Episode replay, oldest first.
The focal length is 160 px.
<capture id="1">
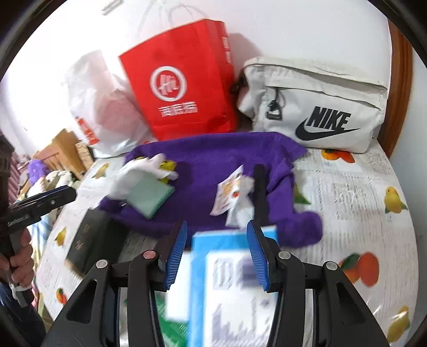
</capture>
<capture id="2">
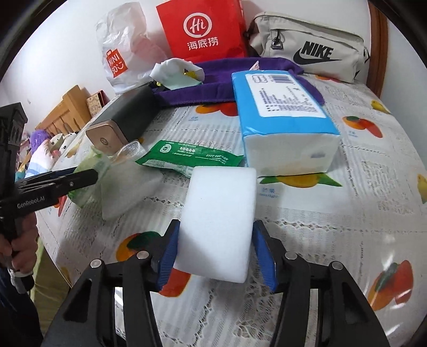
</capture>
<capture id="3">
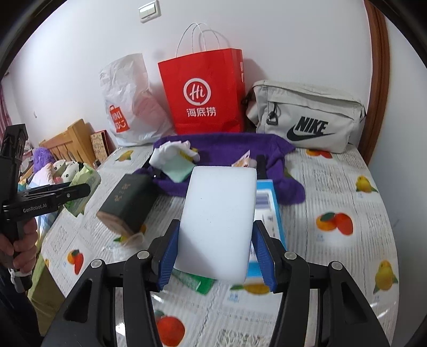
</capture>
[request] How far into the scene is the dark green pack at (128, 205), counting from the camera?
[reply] 26.2 centimetres
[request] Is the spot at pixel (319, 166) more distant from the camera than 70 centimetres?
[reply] No
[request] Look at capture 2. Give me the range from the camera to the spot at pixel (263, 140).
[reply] 11.9 centimetres
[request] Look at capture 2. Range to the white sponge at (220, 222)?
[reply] 10.6 centimetres
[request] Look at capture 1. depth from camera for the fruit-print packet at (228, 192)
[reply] 23.5 centimetres
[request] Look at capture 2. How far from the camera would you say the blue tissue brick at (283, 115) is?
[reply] 12.2 centimetres
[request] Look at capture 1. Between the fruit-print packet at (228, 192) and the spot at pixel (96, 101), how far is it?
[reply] 38.0 centimetres
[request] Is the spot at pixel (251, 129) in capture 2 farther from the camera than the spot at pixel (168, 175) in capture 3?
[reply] No
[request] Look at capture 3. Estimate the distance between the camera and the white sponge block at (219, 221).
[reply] 10.7 centimetres
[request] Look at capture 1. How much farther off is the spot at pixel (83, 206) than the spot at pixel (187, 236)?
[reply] 13.1 centimetres
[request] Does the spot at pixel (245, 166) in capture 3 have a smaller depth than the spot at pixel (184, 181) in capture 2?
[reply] No
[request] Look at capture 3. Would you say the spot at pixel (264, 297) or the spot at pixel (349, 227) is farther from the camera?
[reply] The spot at pixel (349, 227)
